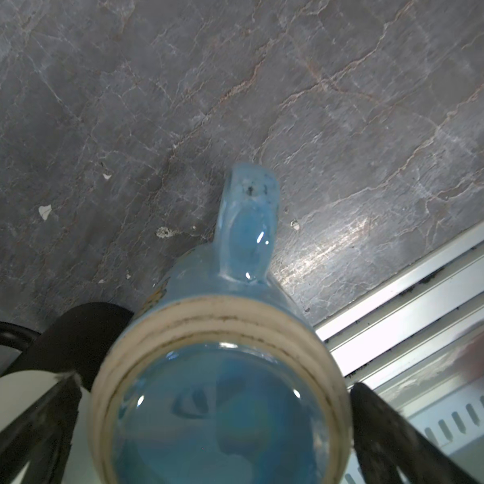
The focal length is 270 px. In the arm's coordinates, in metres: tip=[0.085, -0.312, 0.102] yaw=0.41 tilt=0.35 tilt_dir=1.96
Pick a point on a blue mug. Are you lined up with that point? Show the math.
Blue mug: at (239, 360)
Spot straight below the gripper: (209, 395)
Error right in the picture: about 0.008 m
Error up in the picture: about 0.021 m
Picture right, in the arm's axes = (cos(yaw), sin(yaw)) = (cos(0.41), sin(0.41)) = (0.917, 0.399)
Picture up, in the arm's axes = (-sin(yaw), cos(yaw)) = (-0.399, 0.917)
Move = error right * picture right + error up * picture up = 0.008 * (0.917, 0.399) + 0.021 * (-0.399, 0.917) = (-0.001, 0.022) m
Target = tip + move = (0.085, -0.312) + (-0.001, 0.022) = (0.084, -0.290) m
Length of the move = sqrt((-0.001)^2 + 0.022^2) = 0.022 m
Lined up (within 0.02 m)? 0.022 >= 0.02, so no
